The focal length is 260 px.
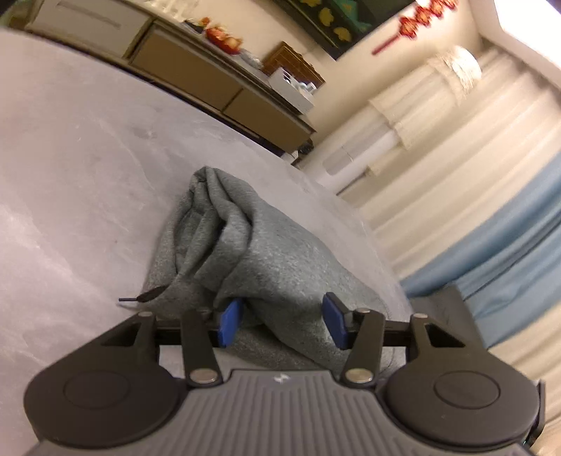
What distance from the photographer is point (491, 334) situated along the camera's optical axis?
1.25 metres

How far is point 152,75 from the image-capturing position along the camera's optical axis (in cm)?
93.6

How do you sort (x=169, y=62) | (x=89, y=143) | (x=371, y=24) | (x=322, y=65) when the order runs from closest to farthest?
(x=89, y=143) → (x=169, y=62) → (x=371, y=24) → (x=322, y=65)

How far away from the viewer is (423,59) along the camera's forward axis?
1564mm

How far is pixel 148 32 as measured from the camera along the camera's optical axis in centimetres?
76.9

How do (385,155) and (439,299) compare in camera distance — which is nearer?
(439,299)

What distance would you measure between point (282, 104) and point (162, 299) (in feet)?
4.72

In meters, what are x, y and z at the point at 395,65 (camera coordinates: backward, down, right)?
(-1.594, -1.362, 0.890)

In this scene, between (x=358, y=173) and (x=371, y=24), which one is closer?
(x=371, y=24)

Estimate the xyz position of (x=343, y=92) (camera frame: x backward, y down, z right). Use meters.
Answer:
(-1.723, -1.100, 0.462)

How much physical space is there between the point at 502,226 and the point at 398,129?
988 mm

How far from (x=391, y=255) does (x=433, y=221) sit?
406 mm

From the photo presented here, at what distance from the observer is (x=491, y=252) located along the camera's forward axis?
4.342 ft

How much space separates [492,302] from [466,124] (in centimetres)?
127.8

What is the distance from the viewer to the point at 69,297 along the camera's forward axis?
11.3 cm

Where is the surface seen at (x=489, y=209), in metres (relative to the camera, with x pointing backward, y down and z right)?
(-1.337, -0.189, 1.380)

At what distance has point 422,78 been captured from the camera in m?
1.42

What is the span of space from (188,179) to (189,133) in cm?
10.0

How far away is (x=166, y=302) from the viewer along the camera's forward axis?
14.7cm

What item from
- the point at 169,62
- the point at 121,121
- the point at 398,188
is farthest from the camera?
the point at 398,188

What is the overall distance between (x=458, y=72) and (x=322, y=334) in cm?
208.4

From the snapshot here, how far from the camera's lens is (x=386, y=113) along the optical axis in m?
1.58

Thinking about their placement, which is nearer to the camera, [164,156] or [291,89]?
[164,156]
